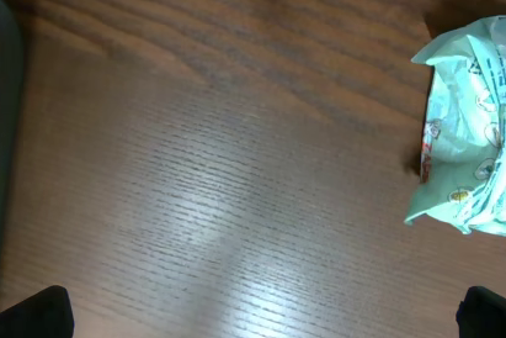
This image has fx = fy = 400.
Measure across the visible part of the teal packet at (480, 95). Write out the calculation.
Actual size ≈ 11.2 cm
Edge pixels: (466, 232), (489, 18)
Apparent size = √((489 - 466)² + (232 - 18)²) = 215 px
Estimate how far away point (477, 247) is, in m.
0.253
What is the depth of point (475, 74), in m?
0.187
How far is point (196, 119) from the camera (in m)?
0.241
